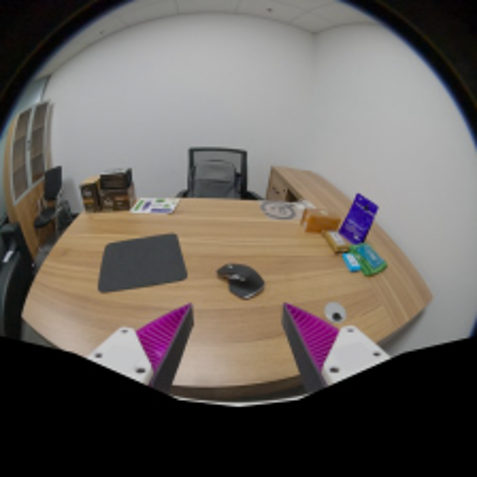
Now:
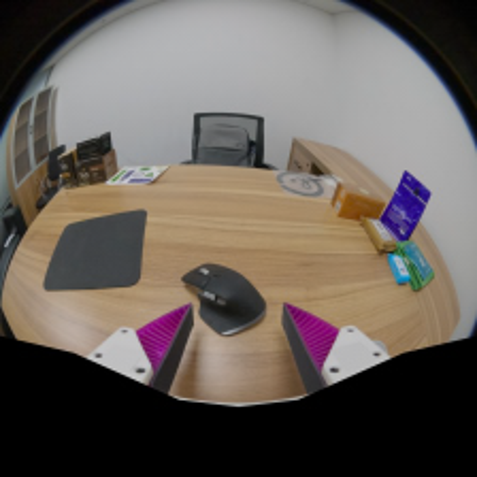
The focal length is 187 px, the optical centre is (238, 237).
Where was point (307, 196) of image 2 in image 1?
[283, 220]
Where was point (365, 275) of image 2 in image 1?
[324, 267]
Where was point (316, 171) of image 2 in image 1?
[290, 197]
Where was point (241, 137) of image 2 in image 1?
[229, 170]
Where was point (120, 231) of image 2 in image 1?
[161, 247]
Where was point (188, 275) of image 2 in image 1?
[220, 269]
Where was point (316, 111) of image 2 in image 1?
[291, 139]
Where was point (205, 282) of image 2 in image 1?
[231, 271]
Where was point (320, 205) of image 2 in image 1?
[292, 225]
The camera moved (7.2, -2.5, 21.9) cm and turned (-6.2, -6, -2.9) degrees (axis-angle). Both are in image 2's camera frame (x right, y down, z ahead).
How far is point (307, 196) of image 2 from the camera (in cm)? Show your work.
Match in image 1: (283, 220)
Lens distortion: small
With the camera's turn undone = (283, 220) rotated by (6.2, 6, 2.9) degrees = (307, 201)
Parallax in y = 201 − 196 = 5 px, too small to triangulate
Depth ≈ 50.4 cm
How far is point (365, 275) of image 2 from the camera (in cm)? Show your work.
Match in image 1: (324, 267)
Lens distortion: too large to triangulate
Depth ≈ 30.5 cm
